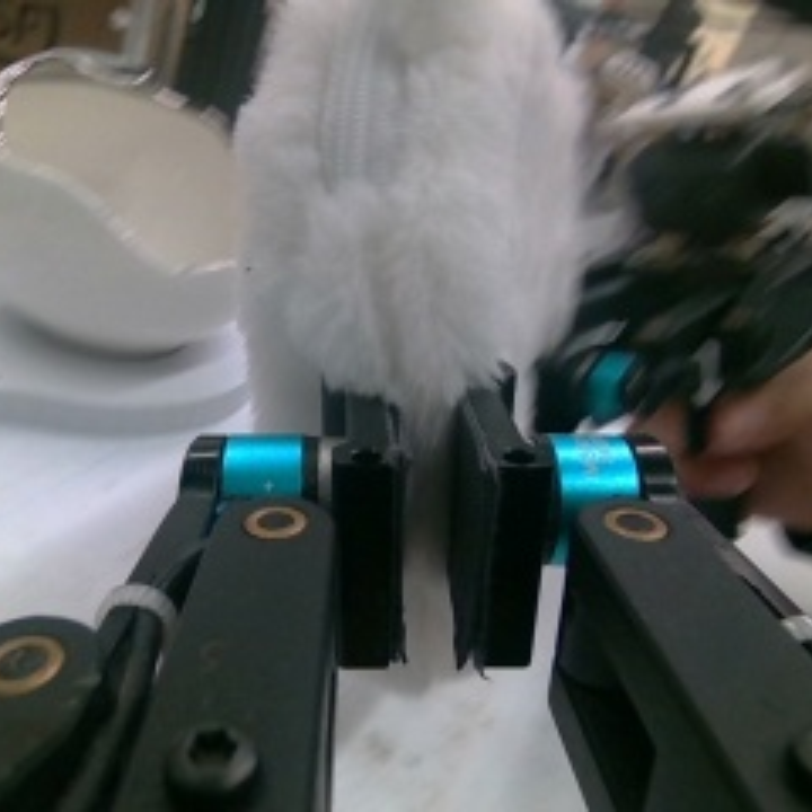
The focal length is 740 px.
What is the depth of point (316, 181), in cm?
11.9
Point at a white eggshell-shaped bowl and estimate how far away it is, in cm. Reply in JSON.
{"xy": [93, 167], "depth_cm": 31.7}
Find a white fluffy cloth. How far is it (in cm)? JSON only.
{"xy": [411, 126], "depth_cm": 12.1}
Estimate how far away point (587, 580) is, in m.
0.073
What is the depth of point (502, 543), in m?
0.083
